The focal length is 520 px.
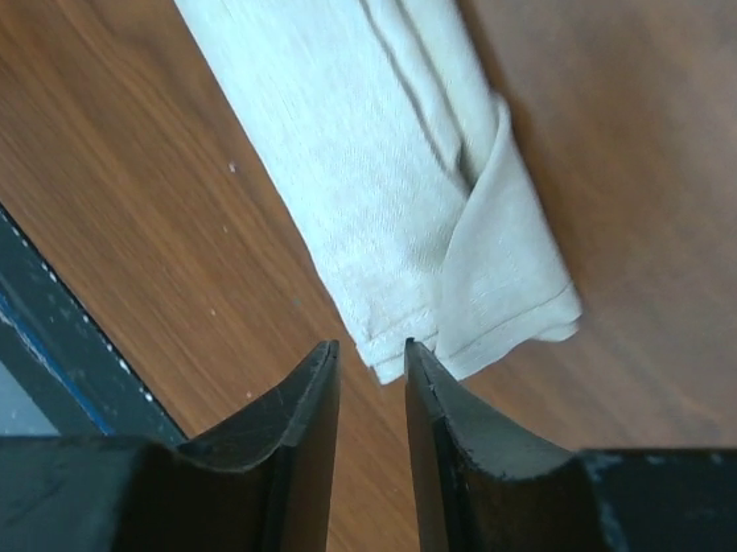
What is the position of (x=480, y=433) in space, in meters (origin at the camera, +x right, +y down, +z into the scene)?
(0.017, 0.024, 0.080)

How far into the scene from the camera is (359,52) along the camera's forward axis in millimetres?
159

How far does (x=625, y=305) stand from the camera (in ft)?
0.577

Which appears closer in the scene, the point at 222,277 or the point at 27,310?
the point at 222,277

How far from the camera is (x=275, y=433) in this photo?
81 millimetres

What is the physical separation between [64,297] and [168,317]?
83 mm

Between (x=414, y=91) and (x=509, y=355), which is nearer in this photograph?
(x=414, y=91)

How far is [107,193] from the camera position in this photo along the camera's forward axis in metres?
0.266

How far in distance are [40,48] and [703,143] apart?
28.1 centimetres

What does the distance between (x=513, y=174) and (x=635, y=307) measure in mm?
63

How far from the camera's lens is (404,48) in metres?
0.152

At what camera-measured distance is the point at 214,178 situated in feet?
0.763

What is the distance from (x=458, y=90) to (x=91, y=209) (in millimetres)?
213

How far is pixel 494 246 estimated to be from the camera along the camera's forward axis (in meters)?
0.169

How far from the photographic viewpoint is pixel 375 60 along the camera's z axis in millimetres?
157

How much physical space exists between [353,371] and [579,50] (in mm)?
156

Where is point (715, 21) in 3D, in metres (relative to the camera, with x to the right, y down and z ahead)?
(0.093, -0.068, 0.139)

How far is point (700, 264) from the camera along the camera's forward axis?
0.161 metres

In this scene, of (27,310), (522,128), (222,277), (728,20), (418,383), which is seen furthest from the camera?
(27,310)

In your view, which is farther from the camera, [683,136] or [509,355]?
[509,355]

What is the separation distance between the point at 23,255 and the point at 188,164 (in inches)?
6.12

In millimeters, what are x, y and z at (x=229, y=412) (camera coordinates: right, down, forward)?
(-78, 77, 290)

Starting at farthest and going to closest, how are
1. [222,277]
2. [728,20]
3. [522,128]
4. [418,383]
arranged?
[222,277], [522,128], [728,20], [418,383]
